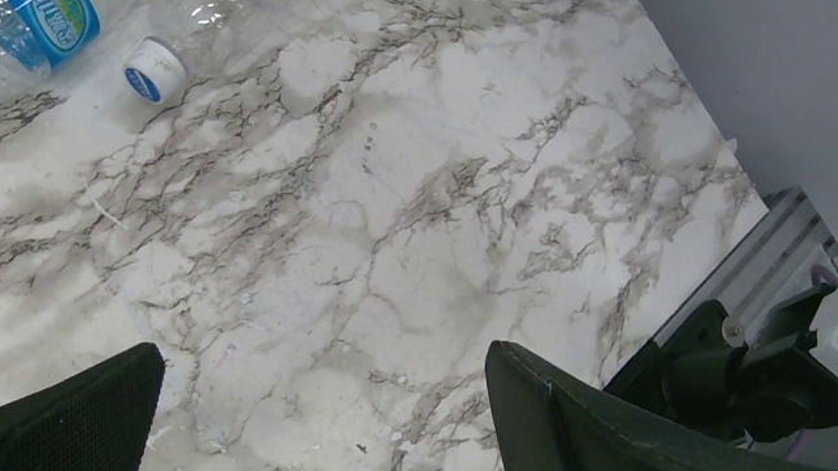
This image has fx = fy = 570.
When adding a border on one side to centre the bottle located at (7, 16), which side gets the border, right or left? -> Left.
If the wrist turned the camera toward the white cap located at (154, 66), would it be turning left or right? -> Left.
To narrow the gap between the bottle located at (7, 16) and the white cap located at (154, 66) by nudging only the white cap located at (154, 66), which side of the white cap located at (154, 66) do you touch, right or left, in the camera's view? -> Right.
